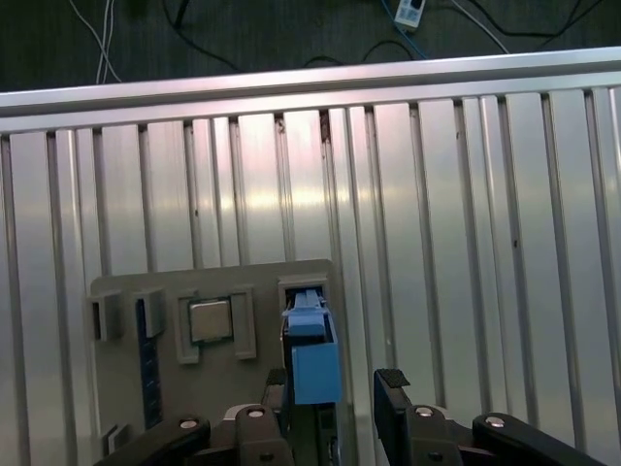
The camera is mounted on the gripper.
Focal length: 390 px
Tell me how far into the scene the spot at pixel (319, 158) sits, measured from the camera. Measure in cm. Approximately 33.9 cm.
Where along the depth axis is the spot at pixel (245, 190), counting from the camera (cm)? About 33.7 cm from the camera.
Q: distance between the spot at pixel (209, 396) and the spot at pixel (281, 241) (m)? Looks like 0.144 m.
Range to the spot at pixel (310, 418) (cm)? About 17.7 cm.
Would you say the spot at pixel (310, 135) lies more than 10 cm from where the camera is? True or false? True.
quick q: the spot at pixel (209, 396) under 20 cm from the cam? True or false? False.
